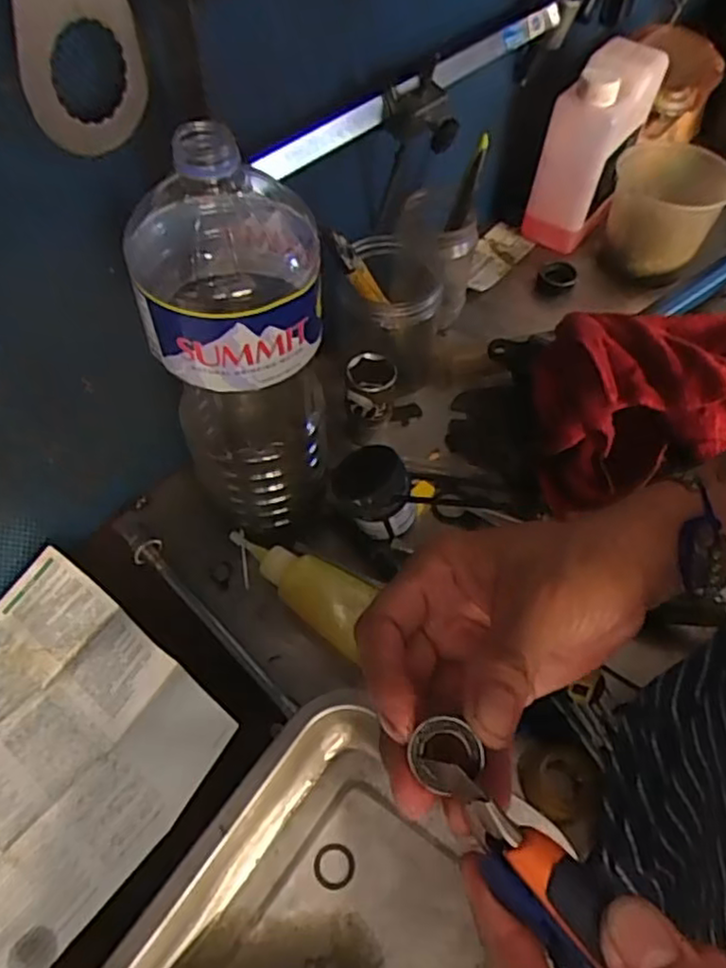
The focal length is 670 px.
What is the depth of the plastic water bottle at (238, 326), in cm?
44.0
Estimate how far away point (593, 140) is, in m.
0.672
